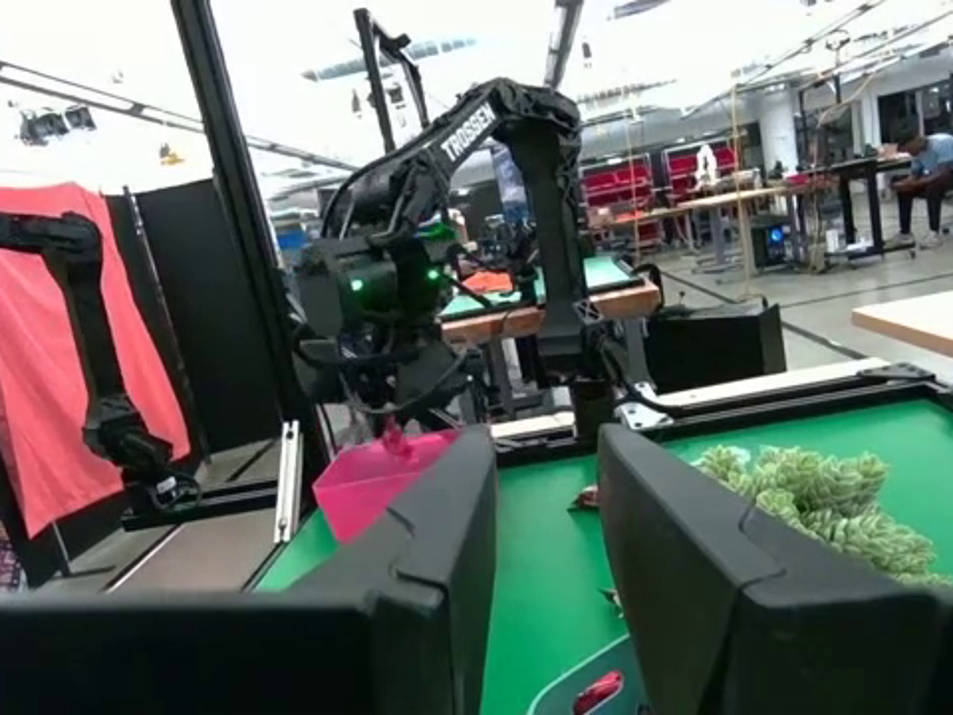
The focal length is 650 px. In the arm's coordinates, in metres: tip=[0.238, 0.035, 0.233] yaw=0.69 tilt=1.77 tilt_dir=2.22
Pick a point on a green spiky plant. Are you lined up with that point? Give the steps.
Green spiky plant: pixel (815, 489)
Going straight down, the gripper lands: below the picture
Gap right in the picture ≈ 0.132 m
Gap up in the picture ≈ 0.190 m
Picture right, in the arm's axes = (cos(yaw), sin(yaw)) = (cos(0.69), sin(0.69)) = (0.771, 0.637)
Picture up, in the arm's axes = (-sin(yaw), cos(yaw)) = (-0.637, 0.771)
Move = gap right × picture right + gap up × picture up = 0.132 × (0.771, 0.637) + 0.190 × (-0.637, 0.771) = (-0.019, 0.231) m
Goal = tip + move = (0.238, 0.035) + (-0.019, 0.231) = (0.219, 0.266) m
Distance to move = √((-0.019)² + 0.231²) = 0.232 m
Lined up (within 0.02 m)? 0.232 ≥ 0.02, so no
